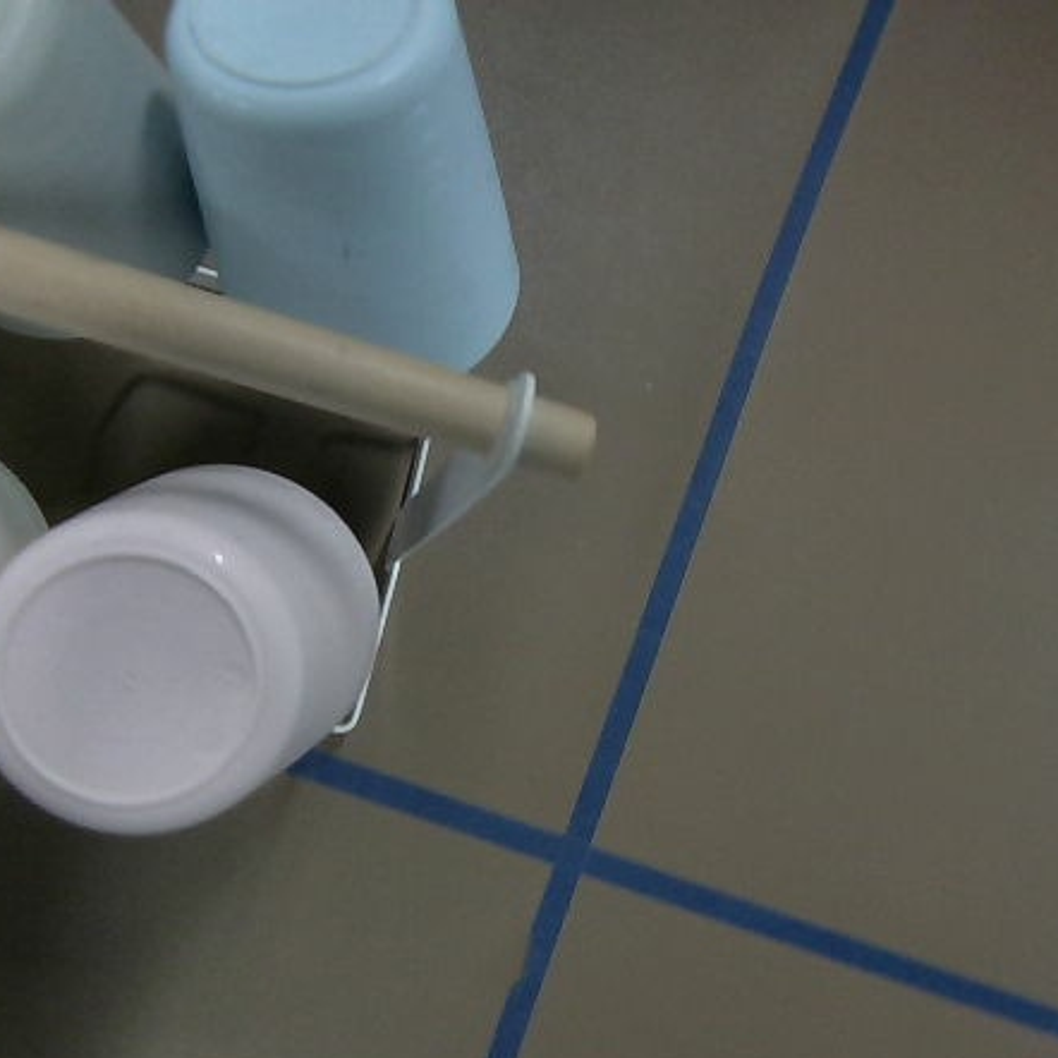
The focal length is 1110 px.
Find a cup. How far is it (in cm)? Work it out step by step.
Pixel: (178, 640)
Endpoints: (81, 514), (262, 778)
Apparent size = √((262 - 81)² + (778 - 514)²) = 320 px
Real size ≈ 5.5 cm
Depth = focal length · real size / apparent size = 1110 · 5.5 / 320 = 19.1 cm
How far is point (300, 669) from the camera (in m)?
0.195
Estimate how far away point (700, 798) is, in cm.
38.5
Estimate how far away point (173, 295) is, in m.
0.182
